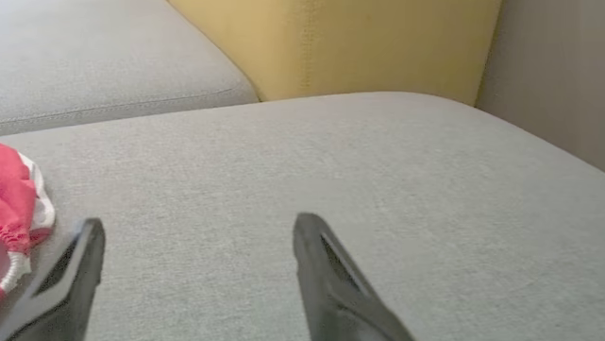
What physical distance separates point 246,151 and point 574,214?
0.748ft

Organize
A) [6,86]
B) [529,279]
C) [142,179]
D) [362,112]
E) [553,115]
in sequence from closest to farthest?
[529,279] → [142,179] → [362,112] → [6,86] → [553,115]

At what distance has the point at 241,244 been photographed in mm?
278

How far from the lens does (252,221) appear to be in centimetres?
29.8

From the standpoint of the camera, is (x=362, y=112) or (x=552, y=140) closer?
(x=362, y=112)

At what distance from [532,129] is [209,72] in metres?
0.463

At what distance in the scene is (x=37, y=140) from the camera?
15.75 inches

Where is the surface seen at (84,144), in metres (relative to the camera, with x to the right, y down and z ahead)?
(-0.193, -0.024, 0.389)

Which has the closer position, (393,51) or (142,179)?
(142,179)

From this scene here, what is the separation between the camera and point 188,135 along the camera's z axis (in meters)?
0.412

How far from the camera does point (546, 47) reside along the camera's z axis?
69.9 centimetres

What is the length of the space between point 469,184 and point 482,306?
0.417 feet

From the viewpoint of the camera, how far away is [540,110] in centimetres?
72.4

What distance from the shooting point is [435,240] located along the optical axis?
0.993ft

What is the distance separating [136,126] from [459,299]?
0.320 m

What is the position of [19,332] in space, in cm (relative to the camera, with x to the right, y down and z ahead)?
(-4.6, 2.7, 6.7)

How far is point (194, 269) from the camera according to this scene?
254 mm

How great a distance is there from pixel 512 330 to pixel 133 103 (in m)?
0.522

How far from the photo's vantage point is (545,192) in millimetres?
375

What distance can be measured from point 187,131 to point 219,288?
0.212 metres

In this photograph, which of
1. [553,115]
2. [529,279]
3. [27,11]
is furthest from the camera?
[27,11]

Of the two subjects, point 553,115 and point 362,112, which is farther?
point 553,115

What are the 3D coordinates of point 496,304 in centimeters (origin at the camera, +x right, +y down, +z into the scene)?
(9.7, 6.9, 26.3)
